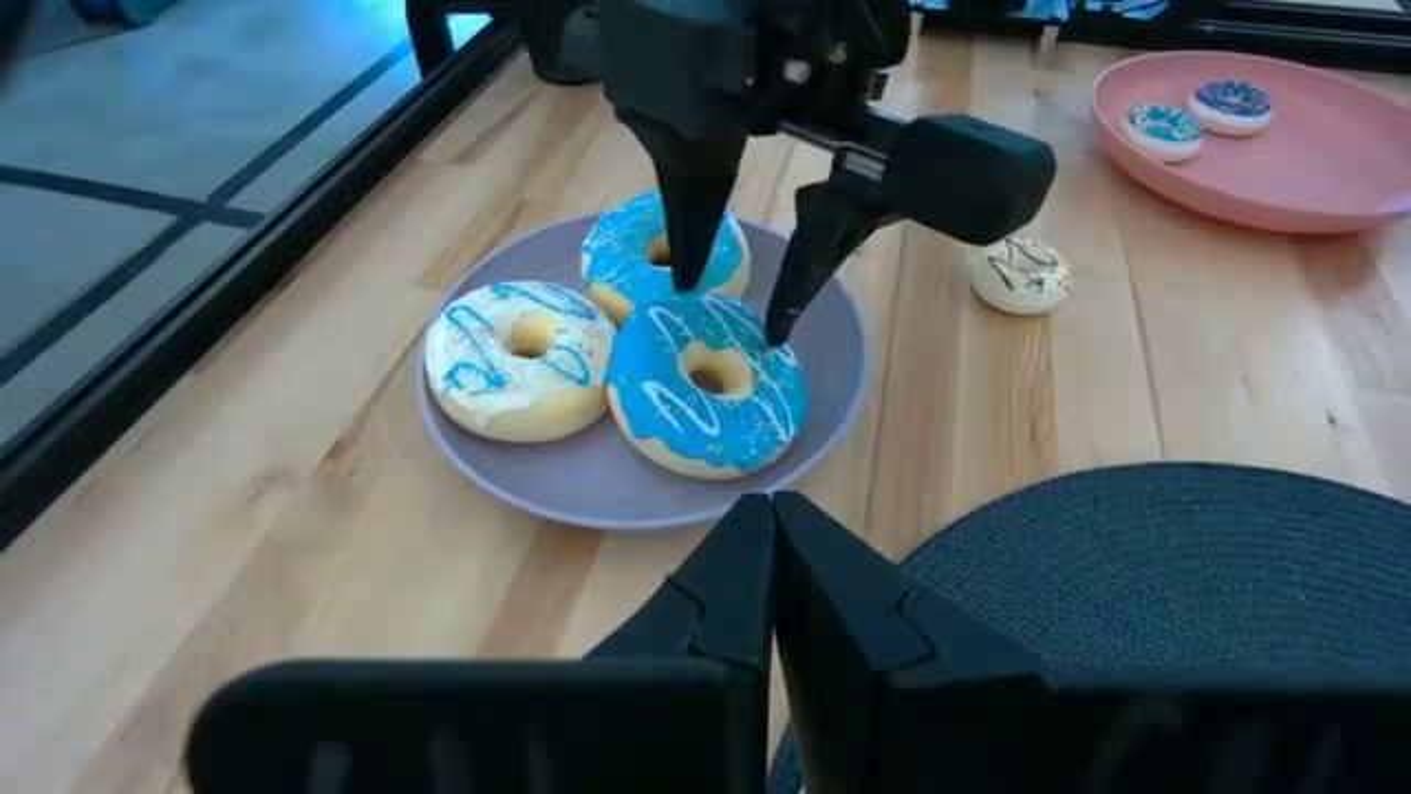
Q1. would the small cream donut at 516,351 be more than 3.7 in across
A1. no

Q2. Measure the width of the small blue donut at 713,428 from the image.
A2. ~3.2 in

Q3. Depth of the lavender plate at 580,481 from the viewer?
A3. ~11.3 in

